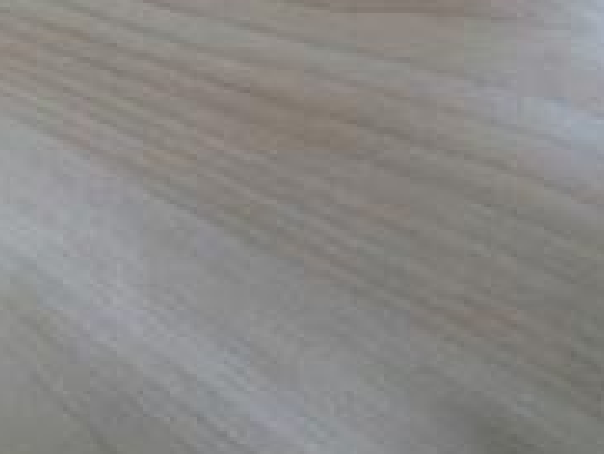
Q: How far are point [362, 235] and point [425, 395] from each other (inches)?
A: 1.2 in
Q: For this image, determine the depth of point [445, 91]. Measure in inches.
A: 6.2 in
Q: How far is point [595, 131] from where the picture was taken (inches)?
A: 6.1 in
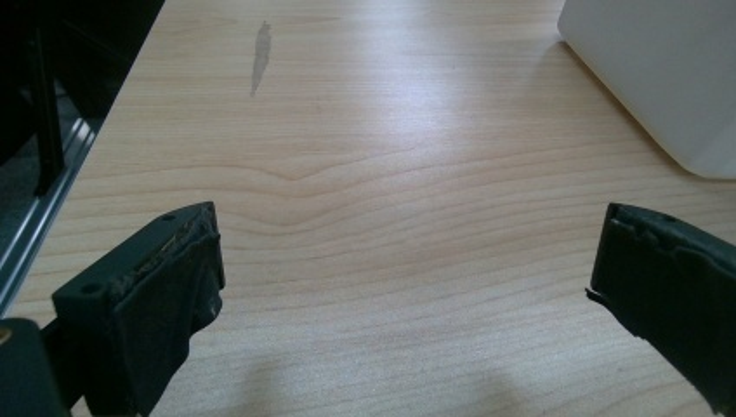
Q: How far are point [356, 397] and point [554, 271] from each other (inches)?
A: 3.3 in
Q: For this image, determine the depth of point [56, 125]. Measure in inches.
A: 40.7 in
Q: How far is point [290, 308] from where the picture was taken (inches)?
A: 4.9 in
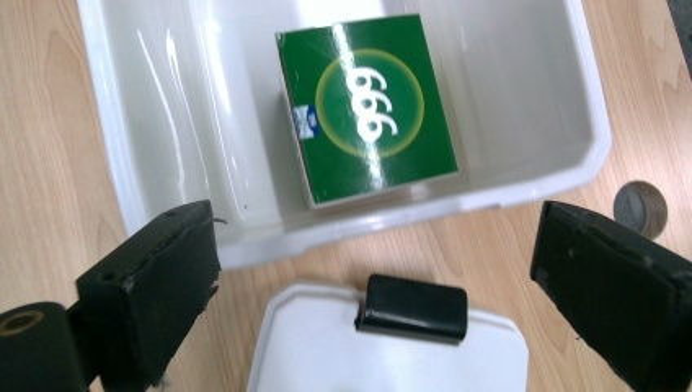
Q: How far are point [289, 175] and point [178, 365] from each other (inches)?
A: 5.6 in
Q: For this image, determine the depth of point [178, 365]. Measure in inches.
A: 8.9 in
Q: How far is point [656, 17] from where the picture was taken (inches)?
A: 11.7 in
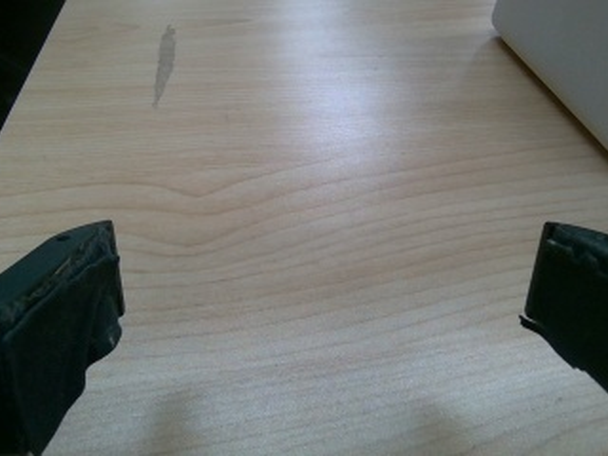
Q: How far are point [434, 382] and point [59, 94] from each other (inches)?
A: 8.5 in
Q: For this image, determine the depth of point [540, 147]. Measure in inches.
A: 7.6 in
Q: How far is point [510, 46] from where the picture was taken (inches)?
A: 9.7 in
